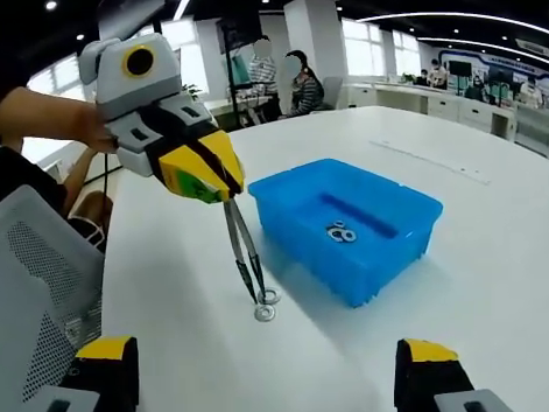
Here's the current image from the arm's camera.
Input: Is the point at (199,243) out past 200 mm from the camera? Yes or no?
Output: Yes
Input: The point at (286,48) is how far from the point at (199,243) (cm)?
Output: About 513.3 cm
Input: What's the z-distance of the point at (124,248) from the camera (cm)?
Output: About 28.8 cm
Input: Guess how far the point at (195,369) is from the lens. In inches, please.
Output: About 5.4 in
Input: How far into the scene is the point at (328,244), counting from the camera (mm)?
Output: About 169 mm
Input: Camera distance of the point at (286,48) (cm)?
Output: About 424.3 cm
